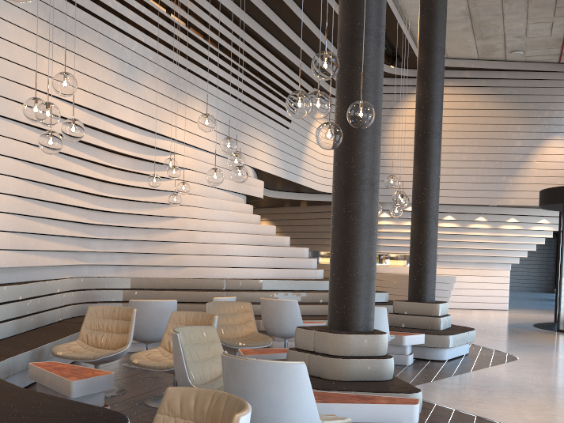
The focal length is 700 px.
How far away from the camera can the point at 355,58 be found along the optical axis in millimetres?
5564

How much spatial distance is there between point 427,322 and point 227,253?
3273mm

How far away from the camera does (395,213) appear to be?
8.55m

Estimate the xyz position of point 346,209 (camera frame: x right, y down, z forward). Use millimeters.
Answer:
(502, -15, 5504)

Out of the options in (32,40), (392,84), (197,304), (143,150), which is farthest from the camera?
(392,84)

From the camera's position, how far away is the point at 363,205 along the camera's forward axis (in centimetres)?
549

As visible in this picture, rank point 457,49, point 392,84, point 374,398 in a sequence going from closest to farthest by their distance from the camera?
1. point 374,398
2. point 457,49
3. point 392,84

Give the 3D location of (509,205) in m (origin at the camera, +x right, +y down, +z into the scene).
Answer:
(5.58, -0.14, 17.36)

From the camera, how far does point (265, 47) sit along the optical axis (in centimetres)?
1364

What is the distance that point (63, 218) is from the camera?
26.6 ft

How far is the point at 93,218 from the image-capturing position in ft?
29.6

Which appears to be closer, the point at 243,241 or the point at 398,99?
the point at 243,241

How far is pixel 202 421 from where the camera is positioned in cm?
261

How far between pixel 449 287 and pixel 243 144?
25.4 ft

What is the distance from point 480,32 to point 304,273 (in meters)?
7.20

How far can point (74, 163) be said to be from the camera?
8.06 meters

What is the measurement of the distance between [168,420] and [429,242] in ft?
24.4

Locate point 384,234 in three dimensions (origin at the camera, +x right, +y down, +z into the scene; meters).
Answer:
(2.67, 0.61, 18.20)

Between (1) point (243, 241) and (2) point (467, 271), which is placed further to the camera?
(2) point (467, 271)

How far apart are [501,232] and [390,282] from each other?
324 centimetres

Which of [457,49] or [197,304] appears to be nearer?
[197,304]

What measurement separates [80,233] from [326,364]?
15.3ft

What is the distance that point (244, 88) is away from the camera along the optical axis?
40.9ft
